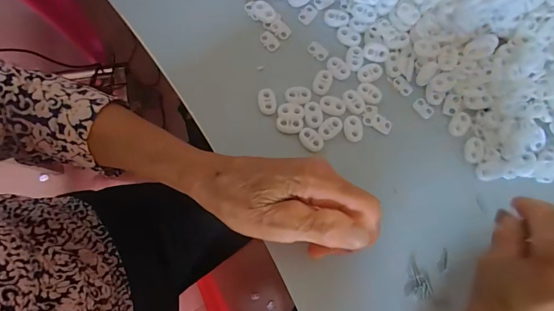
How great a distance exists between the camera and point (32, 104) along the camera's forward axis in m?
0.27

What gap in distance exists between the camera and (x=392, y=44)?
30.5 centimetres

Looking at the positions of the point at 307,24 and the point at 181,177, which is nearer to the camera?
the point at 181,177

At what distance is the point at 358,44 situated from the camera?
30.7cm

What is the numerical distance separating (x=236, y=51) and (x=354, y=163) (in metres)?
0.14

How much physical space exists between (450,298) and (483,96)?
0.17 m

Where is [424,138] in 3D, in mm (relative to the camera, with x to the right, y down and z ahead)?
(125, -15, 296)

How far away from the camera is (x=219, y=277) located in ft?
3.68

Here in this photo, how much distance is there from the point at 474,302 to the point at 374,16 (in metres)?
0.23

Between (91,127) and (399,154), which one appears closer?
(91,127)

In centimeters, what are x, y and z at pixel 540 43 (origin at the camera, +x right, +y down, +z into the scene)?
(20.7, -8.8, 27.4)

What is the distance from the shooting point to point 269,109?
0.29 m

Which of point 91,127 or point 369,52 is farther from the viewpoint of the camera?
point 369,52

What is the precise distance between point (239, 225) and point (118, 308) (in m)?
0.23

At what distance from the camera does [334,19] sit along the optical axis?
0.31 meters

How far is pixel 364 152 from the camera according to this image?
29.4cm

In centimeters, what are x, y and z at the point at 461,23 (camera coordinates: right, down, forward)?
(15.1, -10.8, 28.5)

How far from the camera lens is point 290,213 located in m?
0.21

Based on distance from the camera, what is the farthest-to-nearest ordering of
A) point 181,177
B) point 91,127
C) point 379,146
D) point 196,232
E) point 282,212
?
point 196,232, point 379,146, point 91,127, point 181,177, point 282,212

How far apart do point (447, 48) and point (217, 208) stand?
0.23 m

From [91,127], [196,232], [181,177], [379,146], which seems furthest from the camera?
[196,232]

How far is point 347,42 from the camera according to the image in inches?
12.05

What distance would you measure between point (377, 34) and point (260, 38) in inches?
4.04
